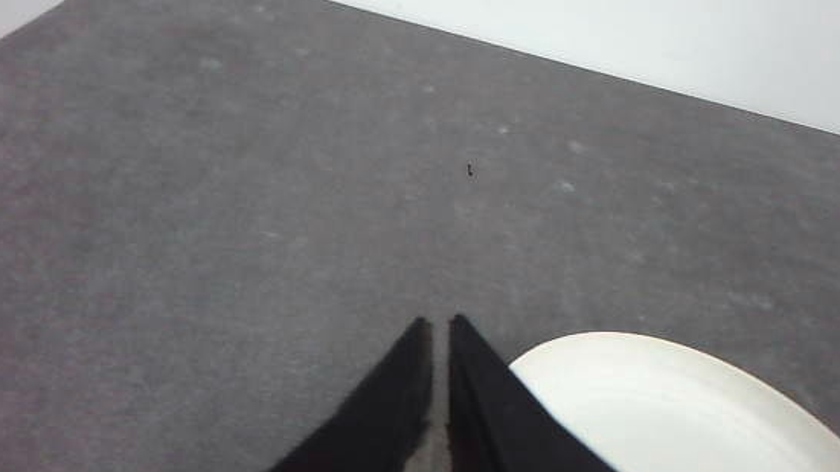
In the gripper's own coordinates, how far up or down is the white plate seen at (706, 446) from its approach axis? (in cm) down by 17.1 centimetres
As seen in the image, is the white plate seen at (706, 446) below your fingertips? yes
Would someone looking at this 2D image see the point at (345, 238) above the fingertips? yes
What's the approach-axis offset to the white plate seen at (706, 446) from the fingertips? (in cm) about 16.3 centimetres
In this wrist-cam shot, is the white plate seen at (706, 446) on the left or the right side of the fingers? right
